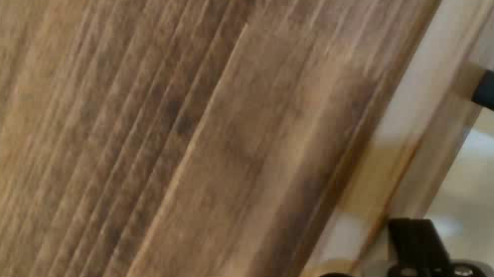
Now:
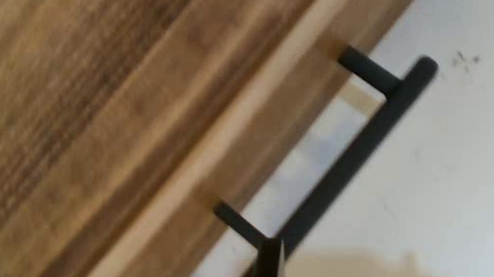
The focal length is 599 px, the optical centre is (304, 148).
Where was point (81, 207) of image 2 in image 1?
out of view
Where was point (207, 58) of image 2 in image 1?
[261, 179]
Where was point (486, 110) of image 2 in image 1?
out of view
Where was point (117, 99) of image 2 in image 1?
[138, 269]
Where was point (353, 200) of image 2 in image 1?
out of view
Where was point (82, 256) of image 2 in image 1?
out of view
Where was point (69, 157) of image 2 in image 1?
out of view
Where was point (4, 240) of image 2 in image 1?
out of view
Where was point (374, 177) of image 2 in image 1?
out of view
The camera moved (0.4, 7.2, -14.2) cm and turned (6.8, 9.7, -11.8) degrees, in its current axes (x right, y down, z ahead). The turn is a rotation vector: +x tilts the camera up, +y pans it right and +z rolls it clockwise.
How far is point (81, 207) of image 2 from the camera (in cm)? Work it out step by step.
In image 1: out of view, so can't triangulate
Depth ≈ 31.2 cm
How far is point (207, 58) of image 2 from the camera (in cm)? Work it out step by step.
In image 1: (261, 179)
Lens distortion: small
Without the rotation = (261, 179) rotated by (-6.8, -9.7, 11.8) degrees = (143, 232)
Shift in y = 232 - 58 = 174 px
Pixels from centre = 232 - 148 = 84 px
Depth = (focal length × move down - pixels from centre × move ahead) / shift = (599 × 7.2 - 84 × (-14.2)) / 174 = (4312.8 - (-1192.8)) / 174 = 5505.6 / 174 = 31.6 cm
